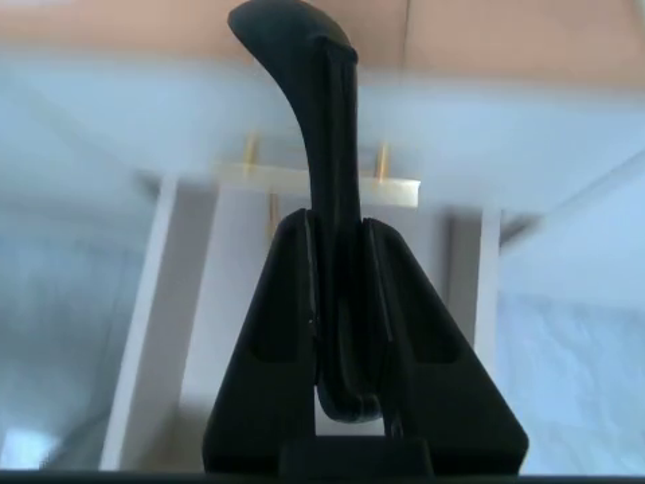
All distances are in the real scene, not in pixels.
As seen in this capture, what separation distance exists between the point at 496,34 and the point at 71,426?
1069 mm

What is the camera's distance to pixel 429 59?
7.94 inches

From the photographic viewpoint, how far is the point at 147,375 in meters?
0.47

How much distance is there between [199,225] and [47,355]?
656 millimetres

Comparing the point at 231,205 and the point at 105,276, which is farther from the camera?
the point at 105,276

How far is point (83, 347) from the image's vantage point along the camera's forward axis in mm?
947

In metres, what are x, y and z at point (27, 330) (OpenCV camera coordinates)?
(-0.667, 0.199, 0.962)

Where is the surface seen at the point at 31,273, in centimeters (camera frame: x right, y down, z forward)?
(-67.3, 7.3, 98.6)

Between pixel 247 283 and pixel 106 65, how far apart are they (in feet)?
1.27

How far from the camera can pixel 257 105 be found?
26.4 centimetres

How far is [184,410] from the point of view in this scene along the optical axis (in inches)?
21.50

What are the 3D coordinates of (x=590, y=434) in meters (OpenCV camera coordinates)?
(0.506, 0.365, 0.844)

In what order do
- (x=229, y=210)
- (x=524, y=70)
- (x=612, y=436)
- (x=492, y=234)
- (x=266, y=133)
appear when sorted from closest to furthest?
(x=524, y=70) < (x=266, y=133) < (x=492, y=234) < (x=229, y=210) < (x=612, y=436)

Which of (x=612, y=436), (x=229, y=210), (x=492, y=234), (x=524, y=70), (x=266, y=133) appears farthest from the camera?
(x=612, y=436)

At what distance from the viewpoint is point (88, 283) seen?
3.198 feet

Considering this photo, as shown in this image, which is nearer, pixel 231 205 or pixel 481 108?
pixel 481 108

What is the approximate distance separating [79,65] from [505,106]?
22.4 centimetres

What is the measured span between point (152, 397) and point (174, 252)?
0.541 feet

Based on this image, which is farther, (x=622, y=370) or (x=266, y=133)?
(x=622, y=370)

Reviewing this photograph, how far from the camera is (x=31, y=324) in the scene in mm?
964

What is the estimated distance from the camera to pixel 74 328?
0.96 meters

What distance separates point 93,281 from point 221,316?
1.829 feet

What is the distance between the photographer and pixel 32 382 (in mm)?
941
